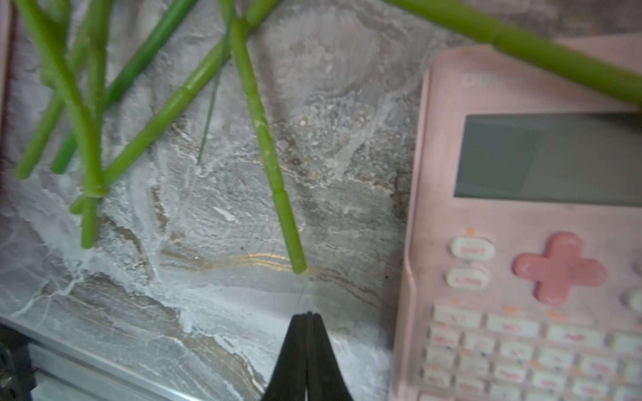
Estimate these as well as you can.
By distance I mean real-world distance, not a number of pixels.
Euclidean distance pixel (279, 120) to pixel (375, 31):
46 mm
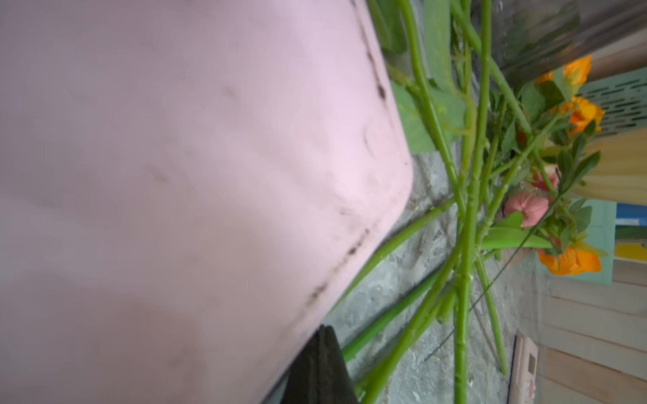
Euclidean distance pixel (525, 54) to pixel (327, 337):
249 mm
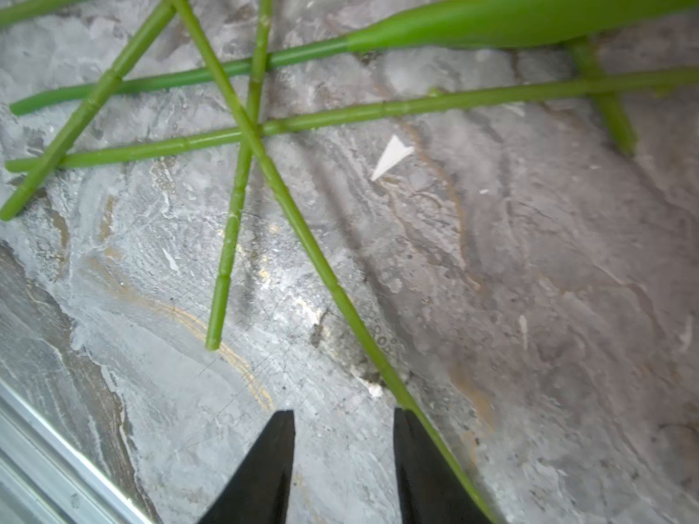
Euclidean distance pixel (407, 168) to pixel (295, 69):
59 mm
